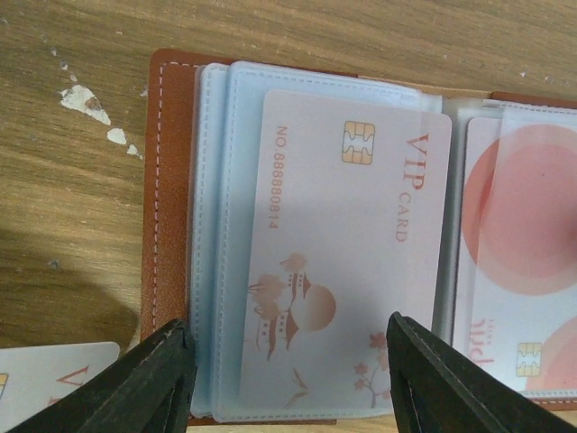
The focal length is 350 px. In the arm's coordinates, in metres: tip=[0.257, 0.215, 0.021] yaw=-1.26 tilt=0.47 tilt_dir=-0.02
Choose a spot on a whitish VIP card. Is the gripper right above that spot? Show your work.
Whitish VIP card: at (352, 182)
Where the gripper would land: (291, 339)
Offset right in the picture ≈ 0.014 m
Offset up in the picture ≈ 0.042 m
Picture right, in the arm's axes = (cos(yaw), sin(yaw)) = (cos(-1.26), sin(-1.26)) = (0.306, -0.952)
Picture up, in the arm's axes = (-sin(yaw), cos(yaw)) = (0.952, 0.306)
Move = offset right · picture right + offset up · picture up = 0.014 · (0.306, -0.952) + 0.042 · (0.952, 0.306) = (0.044, 0.000) m
Goal = tip + move = (0.257, 0.215) + (0.044, 0.000) = (0.301, 0.215) m
Distance to move = √(0.044² + 0.000²) = 0.044 m
Lined up (within 0.02 m)? 0.044 ≥ 0.02, so no
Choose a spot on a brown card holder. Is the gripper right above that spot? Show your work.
Brown card holder: at (171, 142)
Where the gripper would land: (291, 339)
Offset right in the picture ≈ -0.031 m
Offset up in the picture ≈ 0.053 m
Picture right, in the arm's axes = (cos(yaw), sin(yaw)) = (cos(-1.26), sin(-1.26)) = (0.306, -0.952)
Picture up, in the arm's axes = (-sin(yaw), cos(yaw)) = (0.952, 0.306)
Move = offset right · picture right + offset up · picture up = -0.031 · (0.306, -0.952) + 0.053 · (0.952, 0.306) = (0.041, 0.046) m
Goal = tip + move = (0.257, 0.215) + (0.041, 0.046) = (0.298, 0.261) m
Distance to move = √(0.041² + 0.046²) = 0.062 m
Lined up (within 0.02 m)? 0.062 ≥ 0.02, so no
